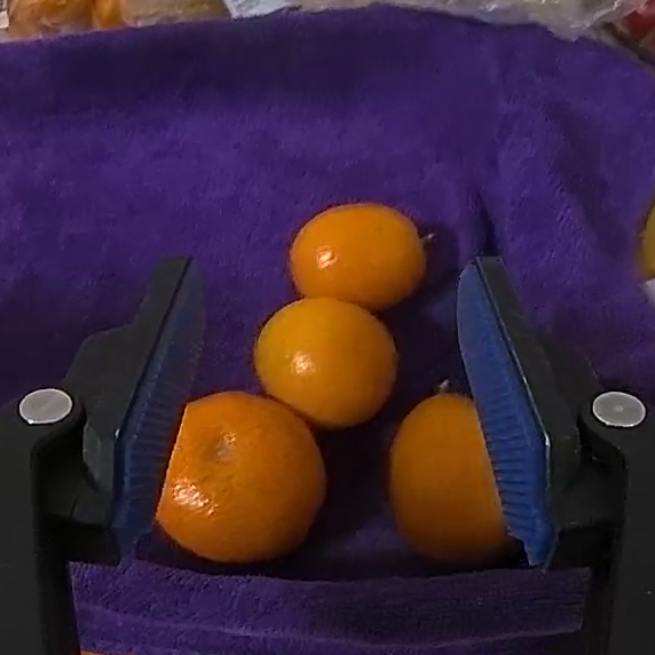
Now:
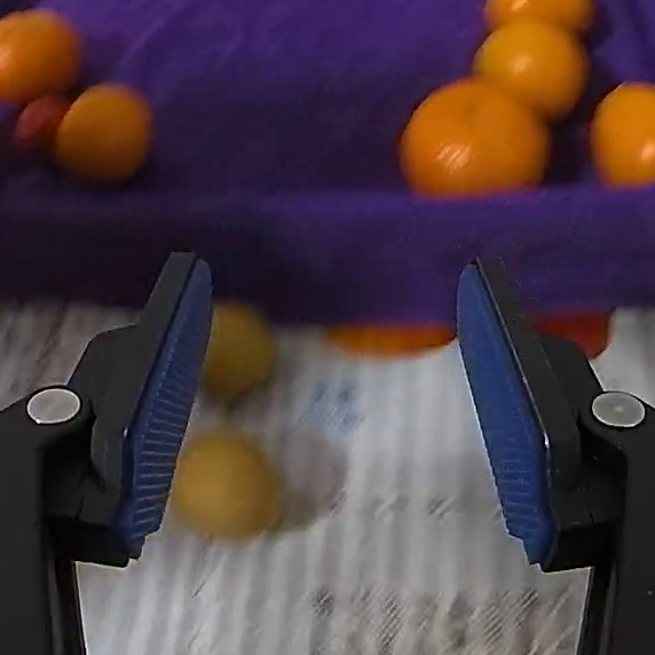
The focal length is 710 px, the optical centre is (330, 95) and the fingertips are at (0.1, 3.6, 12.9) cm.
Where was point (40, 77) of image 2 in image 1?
out of view
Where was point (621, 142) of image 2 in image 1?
[418, 490]
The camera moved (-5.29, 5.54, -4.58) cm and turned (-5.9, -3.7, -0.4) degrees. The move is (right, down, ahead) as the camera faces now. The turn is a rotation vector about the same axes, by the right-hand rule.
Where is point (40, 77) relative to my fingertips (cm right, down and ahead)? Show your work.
Same point in image 1: out of view, so can't triangulate
Depth by eye ~ 25.5 cm
Right of the camera ~ -11.1 cm
Down from the camera ~ -0.7 cm
From the fingertips = (right, down, depth) - fingertips = (-11.1, -0.7, 25.5) - (0.1, 3.6, 12.9) = (-11.2, -4.3, 12.6) cm
Between the fingers? no
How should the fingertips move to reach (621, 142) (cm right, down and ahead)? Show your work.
Same point in image 1: (418, 490)
Lens distortion: too large to triangulate
Depth by eye ~ 18.3 cm
Right of the camera ~ 8.0 cm
Down from the camera ~ 1.3 cm
From the fingertips = (right, down, depth) - fingertips = (8.0, 1.3, 18.3) - (0.1, 3.6, 12.9) = (7.9, -2.3, 5.4) cm
Between the fingers? no
